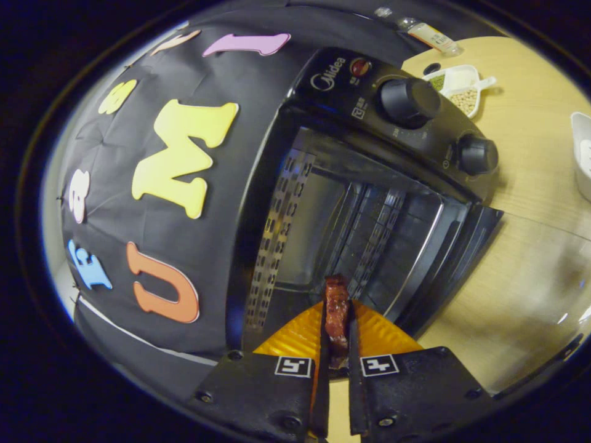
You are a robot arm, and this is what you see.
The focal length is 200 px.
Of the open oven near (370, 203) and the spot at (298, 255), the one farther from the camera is the spot at (298, 255).
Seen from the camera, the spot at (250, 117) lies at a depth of 47.9 cm.
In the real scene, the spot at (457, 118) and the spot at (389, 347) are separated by 16.9 cm, point to point.
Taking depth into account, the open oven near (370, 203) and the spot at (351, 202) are 5.4 cm apart.
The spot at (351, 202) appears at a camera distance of 31.1 cm.
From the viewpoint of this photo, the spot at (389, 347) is 6.5 cm away.
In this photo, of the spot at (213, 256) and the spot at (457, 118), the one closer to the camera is the spot at (457, 118).
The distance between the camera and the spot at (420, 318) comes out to 13.8 cm.
